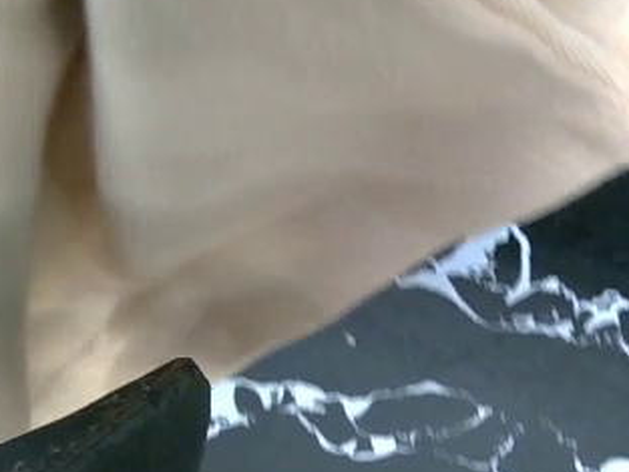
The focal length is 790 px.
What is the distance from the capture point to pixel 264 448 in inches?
7.43

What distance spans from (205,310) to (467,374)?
0.056 metres

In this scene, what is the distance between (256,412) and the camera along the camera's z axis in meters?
0.184

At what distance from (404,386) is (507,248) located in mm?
41

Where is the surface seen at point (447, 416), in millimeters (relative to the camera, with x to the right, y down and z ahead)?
(29, 40, 170)

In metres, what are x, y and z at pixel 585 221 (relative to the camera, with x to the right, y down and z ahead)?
(0.051, -0.003, 0.142)

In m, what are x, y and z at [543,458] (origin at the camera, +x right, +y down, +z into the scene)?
(0.051, 0.050, 0.168)

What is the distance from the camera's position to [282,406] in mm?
182

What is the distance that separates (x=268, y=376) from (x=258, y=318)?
0.023 m

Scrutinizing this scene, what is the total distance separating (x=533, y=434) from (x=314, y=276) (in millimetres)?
62

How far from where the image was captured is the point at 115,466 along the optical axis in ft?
0.363

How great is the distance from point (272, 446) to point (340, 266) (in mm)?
63

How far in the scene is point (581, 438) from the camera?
163mm

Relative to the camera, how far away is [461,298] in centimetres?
15.6

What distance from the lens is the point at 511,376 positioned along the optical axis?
16.1 cm

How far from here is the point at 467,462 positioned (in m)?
0.174

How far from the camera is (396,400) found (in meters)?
0.172
